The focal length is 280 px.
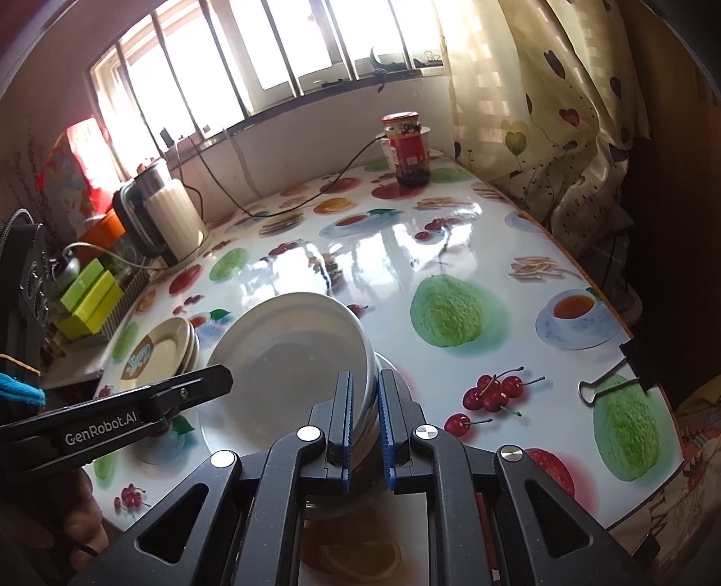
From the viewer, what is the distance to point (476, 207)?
14.19 inches

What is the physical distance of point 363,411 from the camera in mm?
110

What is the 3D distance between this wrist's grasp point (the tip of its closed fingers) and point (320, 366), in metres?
0.032

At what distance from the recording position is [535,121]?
0.389 m

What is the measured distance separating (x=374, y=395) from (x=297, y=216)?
1.514ft

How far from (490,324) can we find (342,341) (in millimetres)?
147

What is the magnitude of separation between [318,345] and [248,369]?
0.166 feet

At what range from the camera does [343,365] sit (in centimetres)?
14.3

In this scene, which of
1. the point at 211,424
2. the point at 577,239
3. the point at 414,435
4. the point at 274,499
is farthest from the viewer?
the point at 577,239

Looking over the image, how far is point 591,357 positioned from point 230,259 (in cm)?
53.1

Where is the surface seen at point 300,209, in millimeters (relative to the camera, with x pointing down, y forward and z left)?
(-194, 527, 120)

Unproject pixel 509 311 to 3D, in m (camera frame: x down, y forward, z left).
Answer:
(0.005, 0.228, -0.137)

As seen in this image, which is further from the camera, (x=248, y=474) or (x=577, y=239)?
(x=577, y=239)

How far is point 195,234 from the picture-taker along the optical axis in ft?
1.701

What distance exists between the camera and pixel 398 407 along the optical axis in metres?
0.092

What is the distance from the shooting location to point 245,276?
0.399 m

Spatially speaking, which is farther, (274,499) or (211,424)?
(211,424)

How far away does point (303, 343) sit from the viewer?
158 mm

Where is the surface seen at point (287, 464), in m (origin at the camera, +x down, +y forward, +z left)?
(0.042, 0.063, 0.019)

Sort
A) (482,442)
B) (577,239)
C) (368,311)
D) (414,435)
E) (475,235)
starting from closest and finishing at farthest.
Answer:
(414,435), (482,442), (368,311), (475,235), (577,239)

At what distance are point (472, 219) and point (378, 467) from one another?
0.324 metres

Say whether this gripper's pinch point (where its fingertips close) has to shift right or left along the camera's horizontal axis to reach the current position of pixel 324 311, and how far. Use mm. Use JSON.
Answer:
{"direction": "left", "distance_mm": 21}

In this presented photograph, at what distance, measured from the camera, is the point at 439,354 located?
0.221m

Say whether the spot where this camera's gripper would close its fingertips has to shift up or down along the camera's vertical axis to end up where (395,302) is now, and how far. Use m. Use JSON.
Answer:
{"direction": "up", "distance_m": 0.040}

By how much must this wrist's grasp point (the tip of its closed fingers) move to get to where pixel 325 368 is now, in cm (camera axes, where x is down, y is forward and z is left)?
(-0.2, 1.9, 2.0)

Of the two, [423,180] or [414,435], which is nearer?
[414,435]

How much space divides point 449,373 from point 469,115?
548mm
